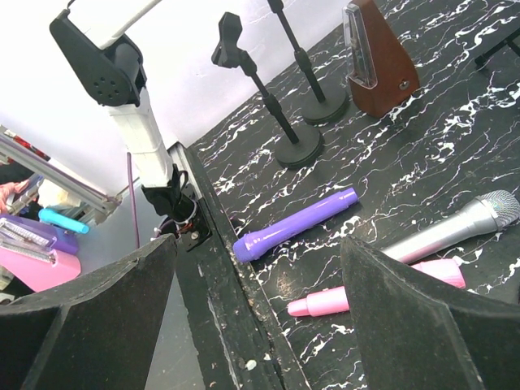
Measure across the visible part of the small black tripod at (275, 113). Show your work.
True size ≈ 28.8 cm
Opposite edges: (220, 35), (310, 163)
Size in pixels = √((310 - 220)² + (163 - 35)²) = 156 px
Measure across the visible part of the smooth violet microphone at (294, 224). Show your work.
True size ≈ 23.0 cm
Opposite edges: (235, 254), (356, 194)
Size in pixels = √((356 - 235)² + (254 - 194)²) = 135 px
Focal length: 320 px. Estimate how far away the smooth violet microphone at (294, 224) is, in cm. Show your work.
Distance from the camera = focal length · true size / size in pixels = 320 · 23.0 / 135 = 54.5 cm
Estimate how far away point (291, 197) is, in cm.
62.4
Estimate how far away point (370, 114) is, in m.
0.634
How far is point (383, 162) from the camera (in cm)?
55.8
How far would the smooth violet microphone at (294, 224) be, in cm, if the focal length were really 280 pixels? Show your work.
Distance from the camera = focal length · true size / size in pixels = 280 · 23.0 / 135 = 47.7 cm
